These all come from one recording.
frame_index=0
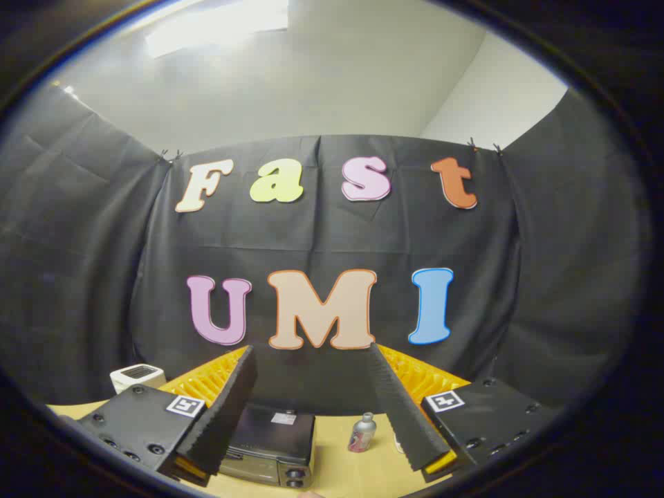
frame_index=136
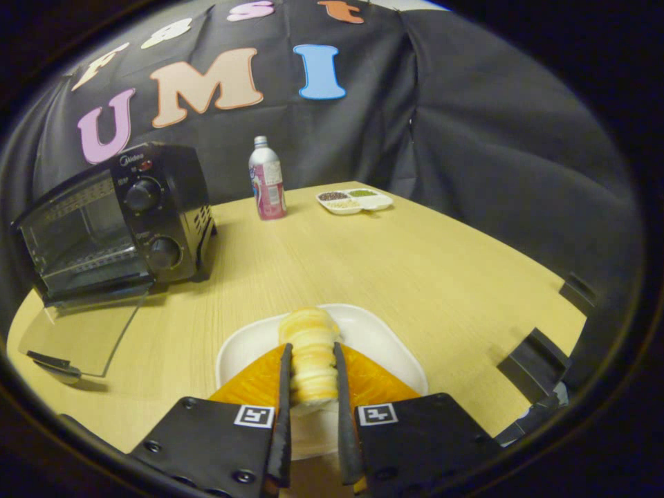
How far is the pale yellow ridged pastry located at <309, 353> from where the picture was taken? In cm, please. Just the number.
12.0
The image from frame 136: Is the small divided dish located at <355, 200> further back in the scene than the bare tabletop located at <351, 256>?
Yes
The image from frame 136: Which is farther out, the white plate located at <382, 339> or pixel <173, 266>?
pixel <173, 266>
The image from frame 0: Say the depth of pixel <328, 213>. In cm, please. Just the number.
80.6
